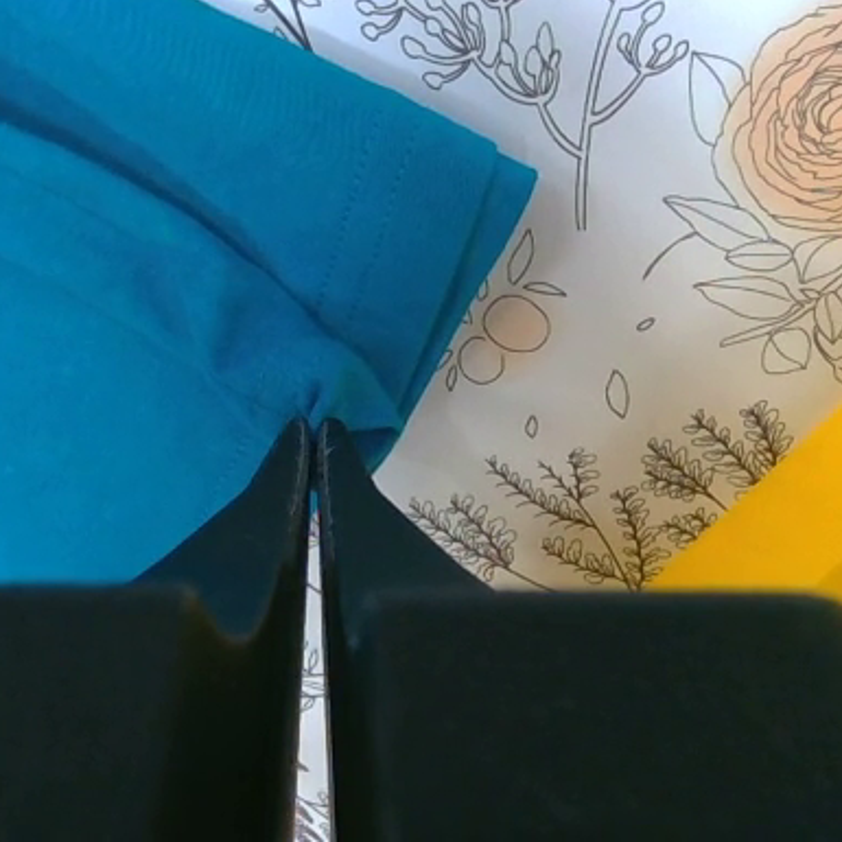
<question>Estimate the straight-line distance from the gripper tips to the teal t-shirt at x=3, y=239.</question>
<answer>75 mm</answer>
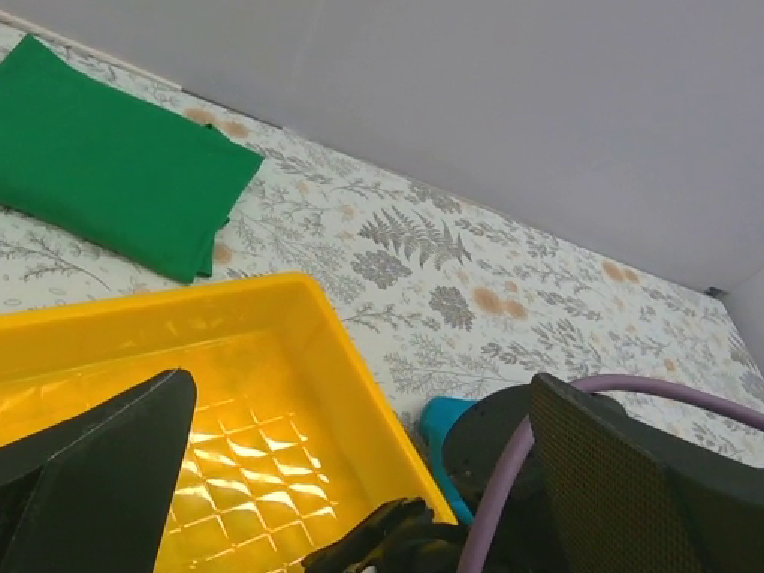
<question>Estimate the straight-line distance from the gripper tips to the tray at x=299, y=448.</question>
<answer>325 mm</answer>
